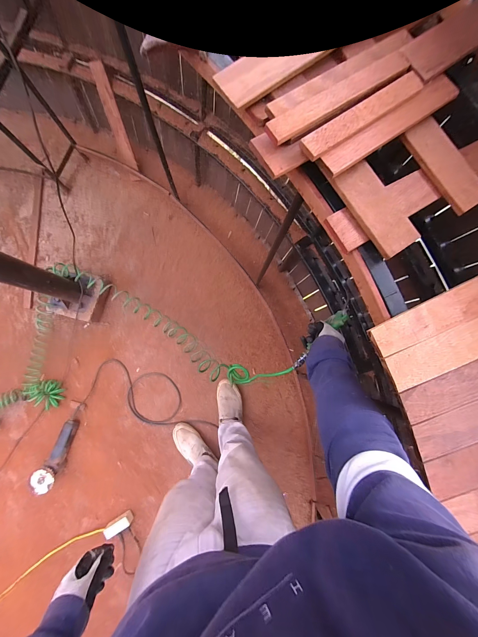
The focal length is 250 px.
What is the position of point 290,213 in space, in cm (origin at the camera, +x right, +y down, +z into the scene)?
(11.7, -23.7, 56.1)

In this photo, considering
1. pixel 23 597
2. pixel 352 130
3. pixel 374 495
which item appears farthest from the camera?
pixel 23 597

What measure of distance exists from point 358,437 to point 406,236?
30.6 centimetres

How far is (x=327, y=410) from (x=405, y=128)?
0.465 meters

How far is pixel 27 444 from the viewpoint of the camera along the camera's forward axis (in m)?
1.101

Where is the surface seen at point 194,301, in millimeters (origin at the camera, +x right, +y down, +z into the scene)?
(-218, -84, 1218)

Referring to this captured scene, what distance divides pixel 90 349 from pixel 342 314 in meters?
1.096

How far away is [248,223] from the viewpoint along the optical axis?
4.147 ft

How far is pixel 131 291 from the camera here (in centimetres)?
118.4

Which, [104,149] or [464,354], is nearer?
[464,354]

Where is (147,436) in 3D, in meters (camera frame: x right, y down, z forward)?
(-0.416, 0.538, 1.131)

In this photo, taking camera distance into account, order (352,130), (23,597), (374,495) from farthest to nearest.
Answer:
(23,597) → (352,130) → (374,495)

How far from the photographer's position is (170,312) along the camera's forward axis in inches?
47.24

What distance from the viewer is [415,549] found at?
169 millimetres

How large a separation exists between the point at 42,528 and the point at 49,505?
92 mm

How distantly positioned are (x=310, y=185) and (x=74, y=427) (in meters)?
1.297

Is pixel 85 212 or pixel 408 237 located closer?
pixel 408 237

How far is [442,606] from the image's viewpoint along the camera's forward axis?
142 mm

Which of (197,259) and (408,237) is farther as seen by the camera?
(197,259)

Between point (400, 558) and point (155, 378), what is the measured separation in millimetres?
1115

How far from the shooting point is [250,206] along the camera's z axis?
1.179m

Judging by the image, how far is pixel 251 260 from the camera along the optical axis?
122.3 cm

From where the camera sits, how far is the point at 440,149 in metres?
0.405
